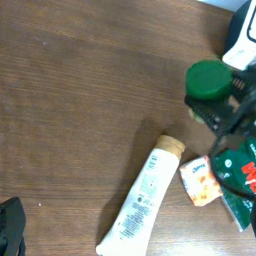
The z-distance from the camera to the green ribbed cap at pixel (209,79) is thirty-three centimetres.
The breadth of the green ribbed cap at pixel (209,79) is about seven centimetres.
